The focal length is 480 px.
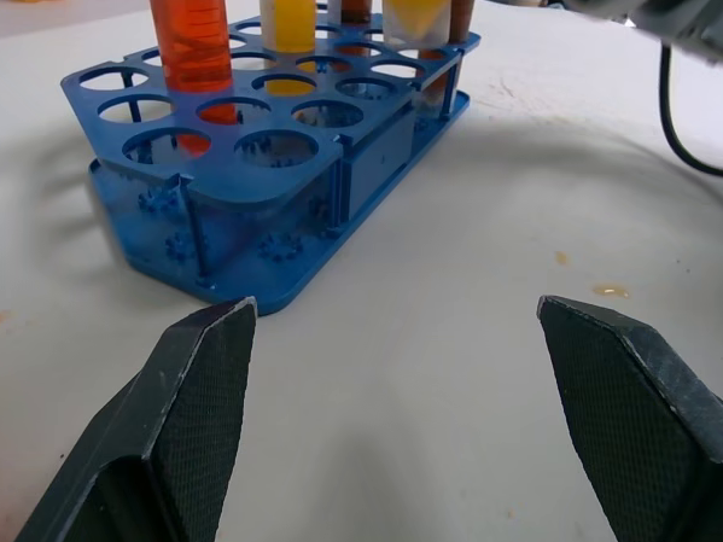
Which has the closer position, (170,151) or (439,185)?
(170,151)

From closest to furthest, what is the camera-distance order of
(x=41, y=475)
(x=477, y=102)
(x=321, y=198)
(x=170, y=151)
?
(x=41, y=475), (x=170, y=151), (x=321, y=198), (x=477, y=102)

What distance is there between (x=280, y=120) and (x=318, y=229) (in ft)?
0.154

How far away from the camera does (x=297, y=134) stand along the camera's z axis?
0.178 m

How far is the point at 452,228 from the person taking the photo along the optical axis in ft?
0.714

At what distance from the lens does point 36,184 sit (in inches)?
8.80

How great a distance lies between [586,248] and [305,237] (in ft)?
0.402

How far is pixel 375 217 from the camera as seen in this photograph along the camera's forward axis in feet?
0.726

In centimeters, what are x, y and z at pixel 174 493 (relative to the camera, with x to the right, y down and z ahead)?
(-2.5, 2.9, 6.2)

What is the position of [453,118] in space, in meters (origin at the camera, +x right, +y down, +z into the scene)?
(0.059, -0.098, 0.307)

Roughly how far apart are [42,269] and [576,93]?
14.65 inches

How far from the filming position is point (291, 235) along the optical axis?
19.8 centimetres

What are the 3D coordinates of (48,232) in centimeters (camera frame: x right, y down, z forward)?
(-13.1, -1.6, 19.6)

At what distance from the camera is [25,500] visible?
11.3 cm

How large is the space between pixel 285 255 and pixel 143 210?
7.0 cm

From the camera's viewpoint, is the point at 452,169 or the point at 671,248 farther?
the point at 452,169

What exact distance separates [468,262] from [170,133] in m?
0.127

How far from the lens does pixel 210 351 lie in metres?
0.077

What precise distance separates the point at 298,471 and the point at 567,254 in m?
0.147

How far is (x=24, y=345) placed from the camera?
5.92 inches

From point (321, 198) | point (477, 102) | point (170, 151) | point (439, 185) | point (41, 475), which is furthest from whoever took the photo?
point (477, 102)

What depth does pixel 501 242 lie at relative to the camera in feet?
0.694
